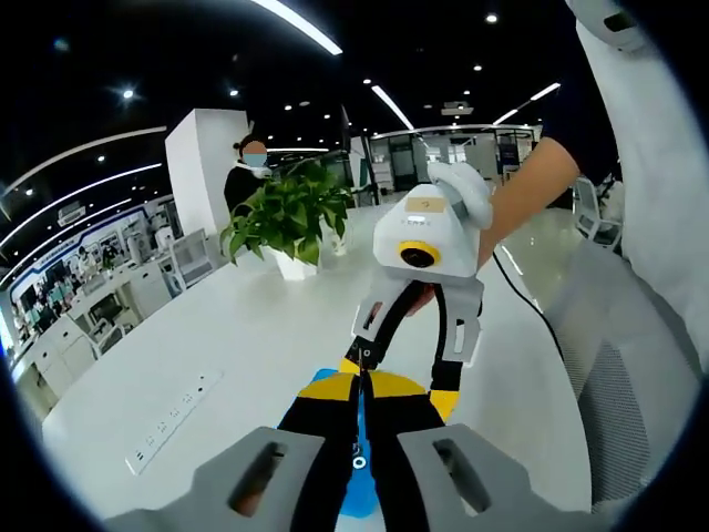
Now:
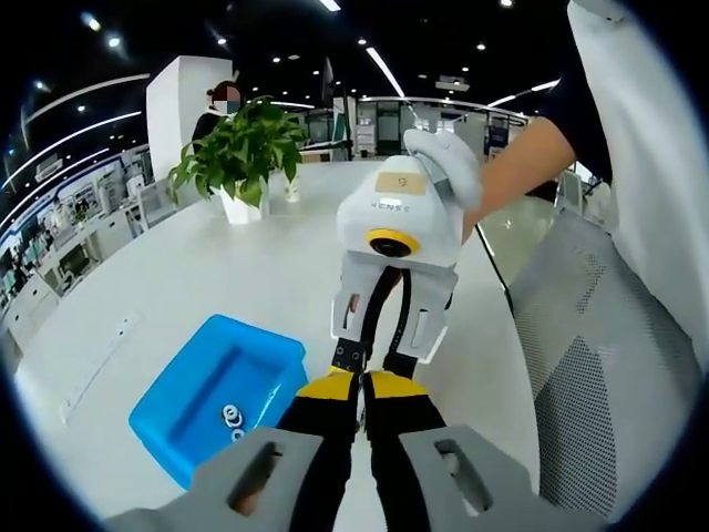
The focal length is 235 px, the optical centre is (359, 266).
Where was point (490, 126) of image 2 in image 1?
[499, 145]
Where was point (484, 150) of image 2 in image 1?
[498, 169]
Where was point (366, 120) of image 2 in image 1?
[380, 157]
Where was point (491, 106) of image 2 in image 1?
[496, 124]
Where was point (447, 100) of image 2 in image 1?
[454, 125]
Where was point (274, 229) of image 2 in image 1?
[328, 283]
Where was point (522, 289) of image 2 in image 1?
[556, 312]
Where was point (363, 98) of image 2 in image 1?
[375, 135]
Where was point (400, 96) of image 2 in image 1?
[409, 129]
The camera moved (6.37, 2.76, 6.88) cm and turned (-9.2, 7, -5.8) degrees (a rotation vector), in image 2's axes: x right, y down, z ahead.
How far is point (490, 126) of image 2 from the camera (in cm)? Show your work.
Same point in image 1: (499, 145)
Lens distortion: too large to triangulate
Depth: about 443.2 cm
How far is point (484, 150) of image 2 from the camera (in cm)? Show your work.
Same point in image 1: (498, 169)
Lens distortion: too large to triangulate
Depth: about 481.9 cm
